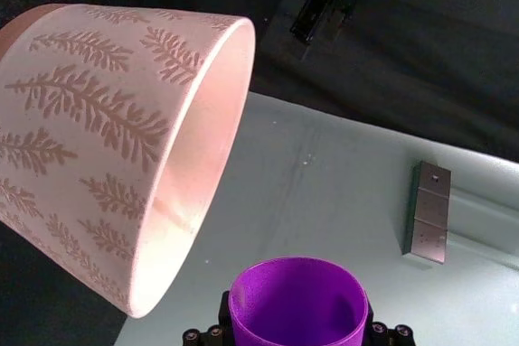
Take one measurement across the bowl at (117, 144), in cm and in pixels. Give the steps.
Actual size ≈ 9.9 cm
Edge pixels: (93, 290), (122, 7)
Size in the image = √((122 - 93)² + (290 - 7)²) = 284 px
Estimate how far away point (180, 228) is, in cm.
20.5
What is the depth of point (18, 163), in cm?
10.9
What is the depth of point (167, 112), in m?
0.10
